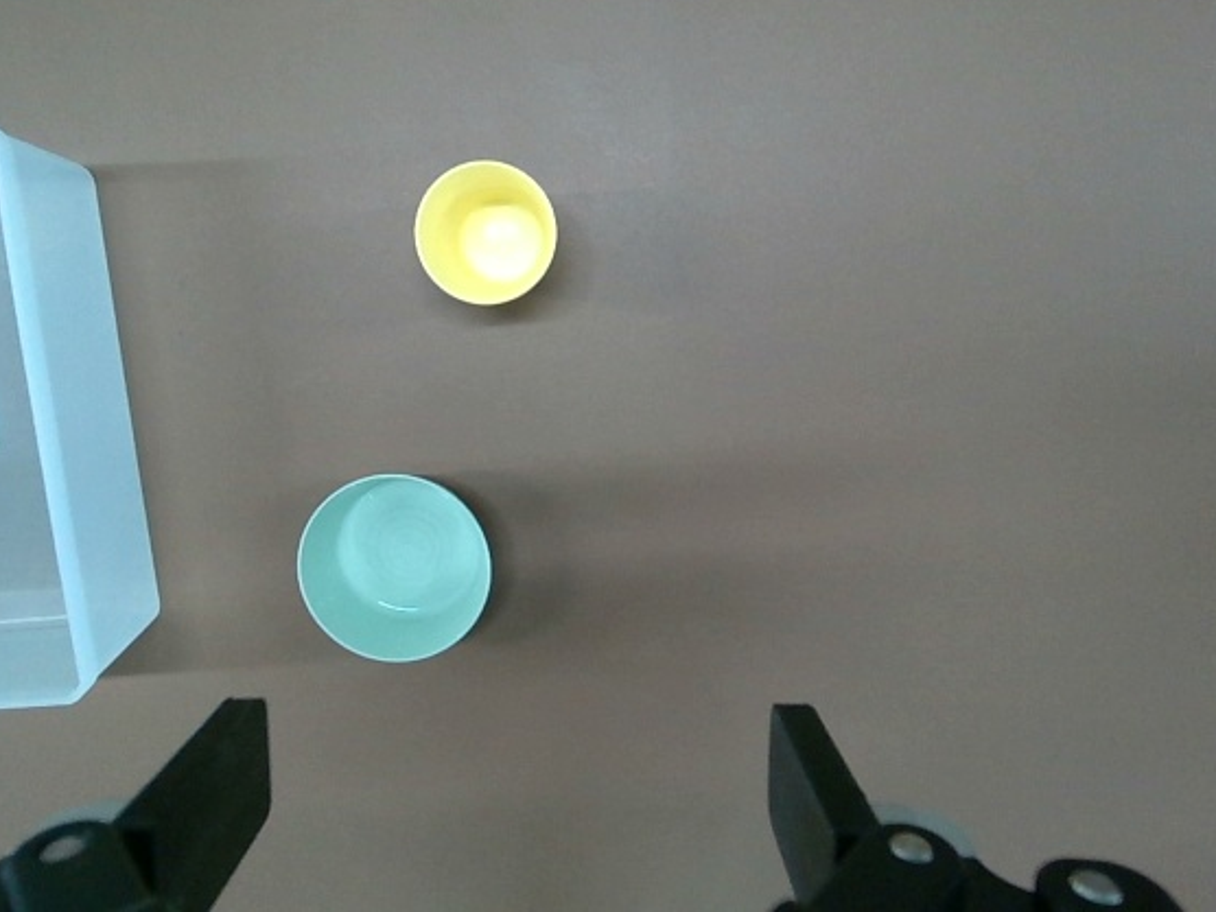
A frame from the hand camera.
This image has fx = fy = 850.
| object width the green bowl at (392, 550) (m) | 0.122 |
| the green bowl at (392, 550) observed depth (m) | 0.565 |
